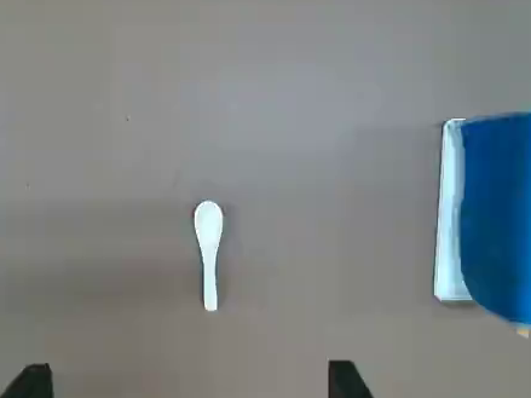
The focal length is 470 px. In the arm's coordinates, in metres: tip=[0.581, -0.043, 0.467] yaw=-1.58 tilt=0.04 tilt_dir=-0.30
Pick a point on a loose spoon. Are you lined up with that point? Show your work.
Loose spoon: pixel (208, 252)
Spot straight below the gripper: (211, 215)
Offset right in the image ~ -0.005 m
Offset up in the image ~ -0.047 m
Image right, in the arm's axes = (cos(yaw), sin(yaw)) = (cos(-1.58), sin(-1.58)) = (-0.009, -1.000)
Image up, in the arm's axes = (-sin(yaw), cos(yaw)) = (1.000, -0.009)
Move = offset right * image right + offset up * image up = -0.005 * (-0.009, -1.000) + (-0.047) * (1.000, -0.009) = (-0.047, 0.005) m
Goal = tip + move = (0.581, -0.043) + (-0.047, 0.005) = (0.534, -0.038) m
Distance to move = sqrt((-0.047)**2 + 0.005**2) = 0.047 m
Lined up (within 0.02 m)? 0.047 >= 0.02, so no
